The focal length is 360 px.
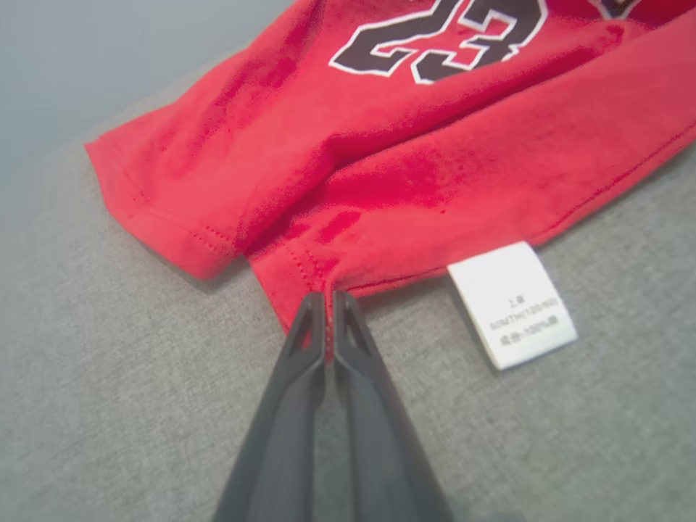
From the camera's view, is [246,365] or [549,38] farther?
[549,38]

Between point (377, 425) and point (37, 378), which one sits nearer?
point (377, 425)

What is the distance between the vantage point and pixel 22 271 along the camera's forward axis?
169mm

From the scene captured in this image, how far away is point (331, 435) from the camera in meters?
0.101

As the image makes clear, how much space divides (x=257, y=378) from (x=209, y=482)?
0.030 metres

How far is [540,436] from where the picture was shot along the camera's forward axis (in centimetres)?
9.4

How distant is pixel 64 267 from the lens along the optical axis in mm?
161

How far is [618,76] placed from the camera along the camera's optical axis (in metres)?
0.117

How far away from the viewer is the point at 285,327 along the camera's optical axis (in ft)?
0.383

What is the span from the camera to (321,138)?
127 mm

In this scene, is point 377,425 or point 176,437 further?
point 176,437

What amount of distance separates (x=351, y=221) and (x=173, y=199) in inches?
3.12

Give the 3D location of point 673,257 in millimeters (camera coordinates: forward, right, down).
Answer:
(110, 99, -1)

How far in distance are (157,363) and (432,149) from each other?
4.74 inches

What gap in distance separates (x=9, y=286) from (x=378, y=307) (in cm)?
18.2

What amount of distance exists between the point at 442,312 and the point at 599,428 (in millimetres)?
49

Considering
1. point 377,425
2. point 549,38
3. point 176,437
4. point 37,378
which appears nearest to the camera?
point 377,425

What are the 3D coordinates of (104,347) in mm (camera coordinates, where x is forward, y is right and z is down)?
(130, -92, 33)

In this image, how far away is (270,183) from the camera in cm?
12.6

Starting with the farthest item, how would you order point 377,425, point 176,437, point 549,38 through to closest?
point 549,38
point 176,437
point 377,425

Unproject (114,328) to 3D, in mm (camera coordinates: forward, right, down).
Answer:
(134, -90, 26)

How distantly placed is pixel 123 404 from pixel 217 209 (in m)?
0.073

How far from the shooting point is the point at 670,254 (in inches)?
4.36
